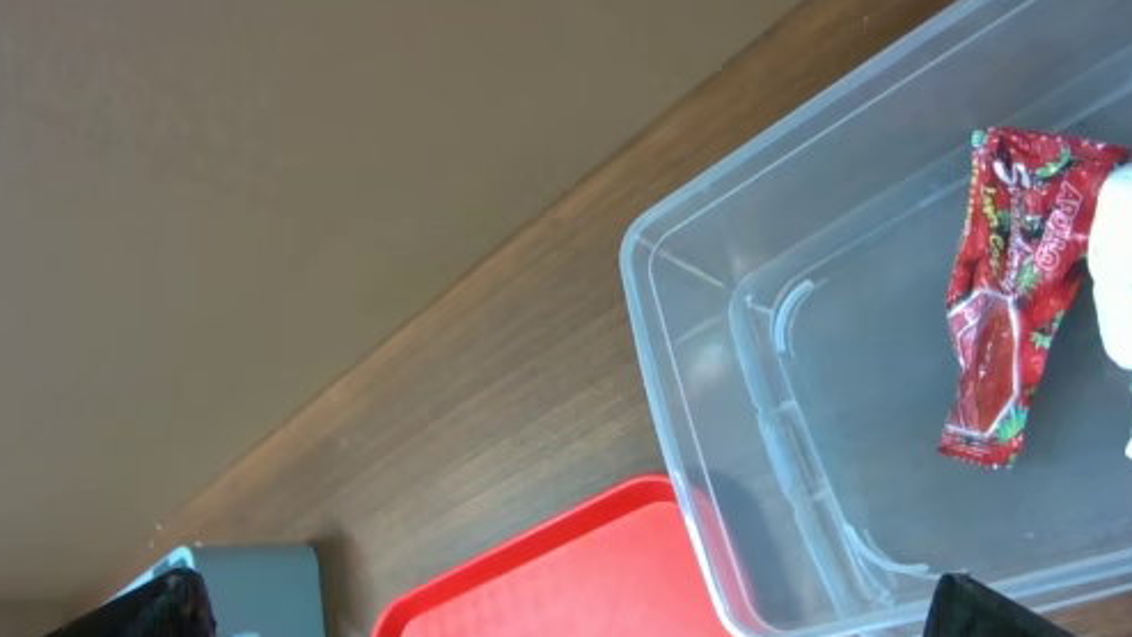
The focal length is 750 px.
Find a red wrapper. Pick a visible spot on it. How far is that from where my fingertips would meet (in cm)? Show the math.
Where the fingertips would meet: at (566, 608), depth ≈ 9.5 cm
Red wrapper: at (1041, 172), depth ≈ 29.5 cm
Forward = object depth - fingertip depth = 29.5 - 9.5 = 20.0 cm
Right of the fingertips ≈ 19.0 cm
Down from the fingertips ≈ -10.0 cm
Total distance = sqrt(forward^2 + right^2 + down^2) = sqrt(20.0^2 + 19.0^2 + (-10.0)^2) = 29.3 cm
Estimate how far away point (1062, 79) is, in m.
0.31
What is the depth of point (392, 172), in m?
0.46
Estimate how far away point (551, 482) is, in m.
0.47
